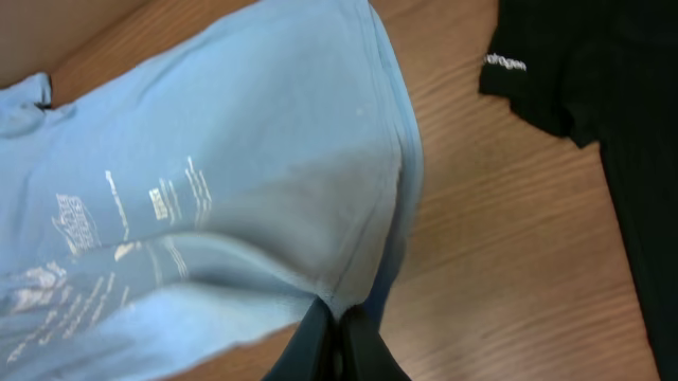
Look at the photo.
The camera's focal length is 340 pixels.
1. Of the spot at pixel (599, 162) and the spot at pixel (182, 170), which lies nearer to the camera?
The spot at pixel (599, 162)
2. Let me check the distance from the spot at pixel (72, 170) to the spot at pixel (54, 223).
7.8 centimeters
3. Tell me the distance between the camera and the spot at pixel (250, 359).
43.4 centimeters
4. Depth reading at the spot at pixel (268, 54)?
39.6 centimeters
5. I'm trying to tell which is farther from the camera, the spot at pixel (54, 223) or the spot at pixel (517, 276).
The spot at pixel (54, 223)
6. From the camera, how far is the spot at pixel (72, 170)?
46.1 centimeters
